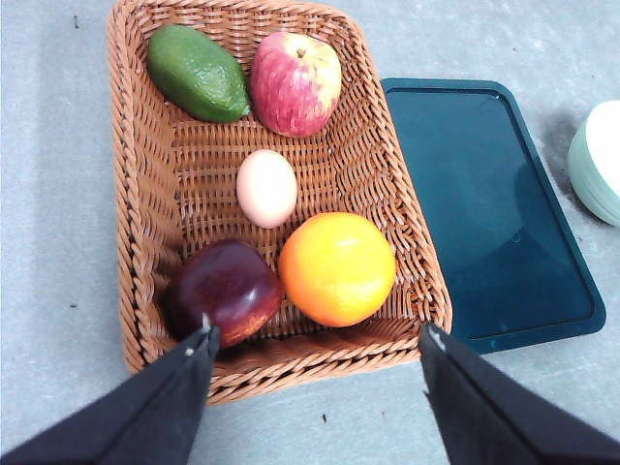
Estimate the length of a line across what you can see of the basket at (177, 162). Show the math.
True size ≈ 19.4 cm
Opposite edges: (117, 203), (413, 191)
Size in pixels = √((413 − 117)² + (203 − 191)²) = 296 px
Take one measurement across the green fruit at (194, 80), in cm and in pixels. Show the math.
True size ≈ 5.4 cm
Opposite edges: (177, 104), (220, 47)
Size in pixels = √((220 − 177)² + (104 − 47)²) = 71 px
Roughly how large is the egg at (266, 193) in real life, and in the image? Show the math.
True size ≈ 5.7 cm
Opposite edges: (266, 149), (266, 228)
Size in pixels = 228 − 149 = 79 px
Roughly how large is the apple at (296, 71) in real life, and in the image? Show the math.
True size ≈ 7.5 cm
Opposite edges: (286, 134), (303, 35)
Size in pixels = √((303 − 286)² + (134 − 35)²) = 100 px
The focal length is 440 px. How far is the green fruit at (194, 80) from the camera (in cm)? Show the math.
Distance from the camera = focal length × true size ÷ size in pixels = 440 × 5.4 ÷ 71 = 33.5 cm
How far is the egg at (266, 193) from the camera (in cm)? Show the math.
Distance from the camera = focal length × true size ÷ size in pixels = 440 × 5.7 ÷ 79 = 31.7 cm
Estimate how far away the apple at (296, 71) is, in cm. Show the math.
Distance from the camera = focal length × true size ÷ size in pixels = 440 × 7.5 ÷ 100 = 33.0 cm
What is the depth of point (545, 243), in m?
0.411
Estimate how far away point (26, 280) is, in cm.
28.8
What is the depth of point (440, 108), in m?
0.446
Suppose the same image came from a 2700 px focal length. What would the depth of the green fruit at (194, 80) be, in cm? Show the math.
Distance from the camera = focal length × true size ÷ size in pixels = 2700 × 5.4 ÷ 71 = 205.4 cm
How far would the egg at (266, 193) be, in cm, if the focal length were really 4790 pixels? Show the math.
Distance from the camera = focal length × true size ÷ size in pixels = 4790 × 5.7 ÷ 79 = 345.6 cm
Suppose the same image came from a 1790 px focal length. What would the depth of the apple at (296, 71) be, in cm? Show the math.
Distance from the camera = focal length × true size ÷ size in pixels = 1790 × 7.5 ÷ 100 = 134.2 cm
